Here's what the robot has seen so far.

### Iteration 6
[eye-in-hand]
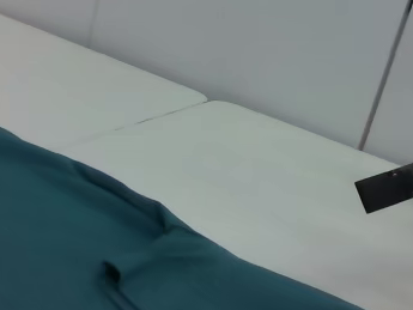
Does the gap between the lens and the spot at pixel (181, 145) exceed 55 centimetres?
yes
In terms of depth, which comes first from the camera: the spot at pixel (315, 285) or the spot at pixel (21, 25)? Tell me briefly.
The spot at pixel (315, 285) is nearer the lens.
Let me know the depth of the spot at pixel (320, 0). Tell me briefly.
The depth is 81.1 centimetres.

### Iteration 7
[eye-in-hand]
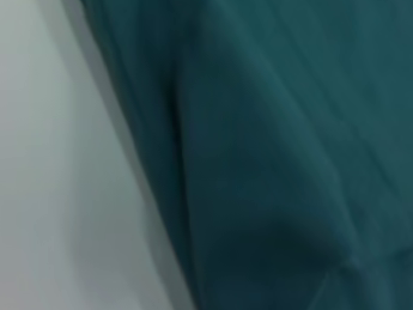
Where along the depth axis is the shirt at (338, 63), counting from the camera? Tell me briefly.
It's 31.7 centimetres away.
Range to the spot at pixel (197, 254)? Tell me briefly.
I'd estimate 23.3 centimetres.
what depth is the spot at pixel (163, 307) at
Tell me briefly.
Approximately 21.8 centimetres.
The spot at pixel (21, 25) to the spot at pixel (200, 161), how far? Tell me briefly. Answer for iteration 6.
Best guess: 42.8 centimetres.
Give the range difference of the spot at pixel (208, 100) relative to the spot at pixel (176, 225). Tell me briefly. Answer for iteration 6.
It's 39.4 centimetres deeper.

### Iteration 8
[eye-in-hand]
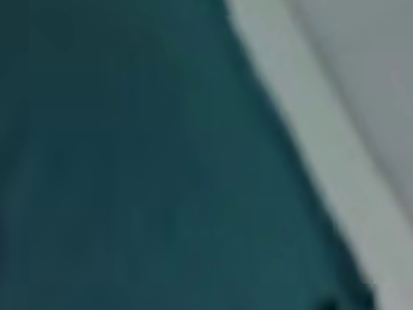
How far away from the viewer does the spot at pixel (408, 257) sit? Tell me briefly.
81.6 centimetres, roughly.

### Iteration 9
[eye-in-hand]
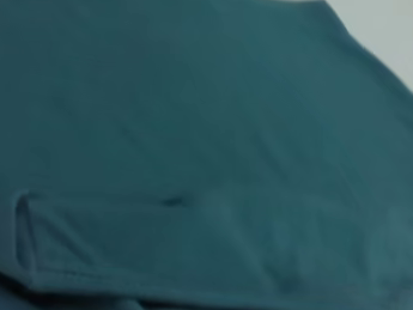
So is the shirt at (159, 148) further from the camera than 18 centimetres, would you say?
yes
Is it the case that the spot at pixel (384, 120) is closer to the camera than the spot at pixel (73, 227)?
no
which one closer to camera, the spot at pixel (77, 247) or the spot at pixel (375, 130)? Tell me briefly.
I'd say the spot at pixel (77, 247).

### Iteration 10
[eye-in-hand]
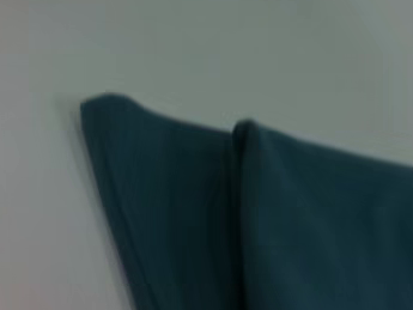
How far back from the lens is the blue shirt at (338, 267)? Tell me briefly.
The blue shirt at (338, 267) sits about 34.4 centimetres away.
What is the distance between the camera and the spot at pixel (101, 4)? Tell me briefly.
It's roughly 41.3 centimetres from the lens.
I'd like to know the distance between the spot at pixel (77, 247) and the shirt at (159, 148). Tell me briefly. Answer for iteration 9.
Looks like 10.4 centimetres.
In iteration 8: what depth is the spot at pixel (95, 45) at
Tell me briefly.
I'd estimate 47.3 centimetres.
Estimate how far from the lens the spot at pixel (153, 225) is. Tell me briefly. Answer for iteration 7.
The spot at pixel (153, 225) sits about 23.0 centimetres away.
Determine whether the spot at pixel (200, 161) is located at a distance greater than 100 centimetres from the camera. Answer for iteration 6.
no
